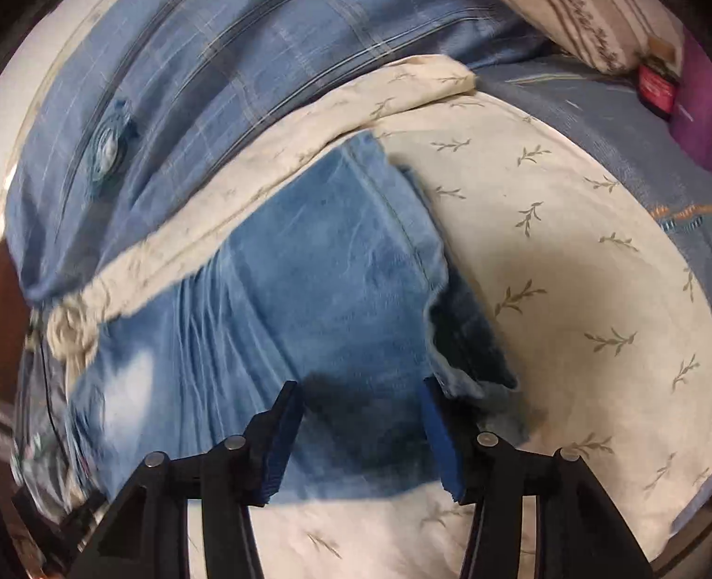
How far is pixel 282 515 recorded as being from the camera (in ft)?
0.389

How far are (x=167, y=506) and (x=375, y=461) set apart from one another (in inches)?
3.42

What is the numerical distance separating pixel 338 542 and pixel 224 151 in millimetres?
380

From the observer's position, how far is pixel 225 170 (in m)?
0.304

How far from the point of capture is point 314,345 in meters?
0.138

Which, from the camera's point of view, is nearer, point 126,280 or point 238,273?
point 238,273

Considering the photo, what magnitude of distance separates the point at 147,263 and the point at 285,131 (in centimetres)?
27.0

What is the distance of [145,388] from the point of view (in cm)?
21.4

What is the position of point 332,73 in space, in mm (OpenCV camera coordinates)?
(-26, -234, 245)

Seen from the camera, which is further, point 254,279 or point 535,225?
point 254,279

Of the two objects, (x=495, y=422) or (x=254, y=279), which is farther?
(x=254, y=279)

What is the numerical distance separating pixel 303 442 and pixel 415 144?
194 millimetres

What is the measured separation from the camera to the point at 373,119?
7.75 inches

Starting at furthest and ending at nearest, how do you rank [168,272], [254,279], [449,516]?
[168,272] > [254,279] > [449,516]

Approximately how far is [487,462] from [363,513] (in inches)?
2.98

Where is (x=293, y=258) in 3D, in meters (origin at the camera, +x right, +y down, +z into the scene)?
(-0.036, -0.018, 0.163)

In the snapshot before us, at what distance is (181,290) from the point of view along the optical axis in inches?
8.02

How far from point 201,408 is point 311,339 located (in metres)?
0.095

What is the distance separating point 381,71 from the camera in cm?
22.4

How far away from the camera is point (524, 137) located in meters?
0.149

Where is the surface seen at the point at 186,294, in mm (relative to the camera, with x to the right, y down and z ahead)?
(-135, 2, 199)

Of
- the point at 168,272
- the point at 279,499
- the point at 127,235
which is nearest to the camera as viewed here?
the point at 279,499

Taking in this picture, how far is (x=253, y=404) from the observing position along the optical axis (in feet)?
0.456
